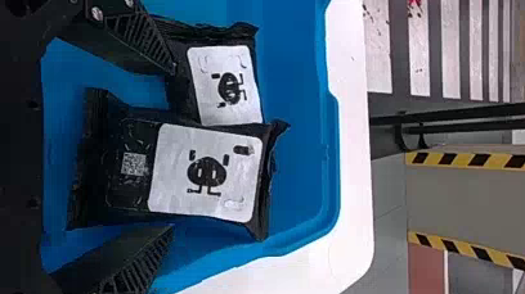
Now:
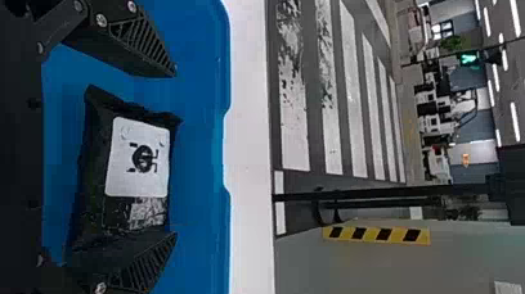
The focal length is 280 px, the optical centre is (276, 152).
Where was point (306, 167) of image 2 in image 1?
[388, 89]
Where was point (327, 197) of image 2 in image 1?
[412, 119]
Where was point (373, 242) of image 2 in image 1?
[466, 167]
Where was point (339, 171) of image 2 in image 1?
[425, 92]
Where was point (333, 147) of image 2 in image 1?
[421, 64]
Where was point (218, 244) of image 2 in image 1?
[327, 153]
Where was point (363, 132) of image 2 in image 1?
[459, 44]
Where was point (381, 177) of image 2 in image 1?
[478, 97]
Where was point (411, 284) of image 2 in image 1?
[509, 213]
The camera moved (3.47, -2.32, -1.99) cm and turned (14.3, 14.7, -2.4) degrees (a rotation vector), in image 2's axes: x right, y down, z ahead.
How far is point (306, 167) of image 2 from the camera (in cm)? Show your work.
Same point in image 1: (388, 89)
Lens distortion: small
Without the rotation = (388, 89) rotated by (-14.3, -14.7, 2.4) degrees = (310, 165)
Shift in x = 310 - 306 = 4 px, too small to triangulate
Depth by eye: about 225.1 cm
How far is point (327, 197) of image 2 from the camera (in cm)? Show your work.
Same point in image 1: (412, 119)
Lens distortion: small
Without the rotation = (412, 119) rotated by (-14.3, -14.7, 2.4) degrees = (331, 193)
Shift in x = 331 - 327 = 4 px, too small to triangulate
Depth by eye: about 151.7 cm
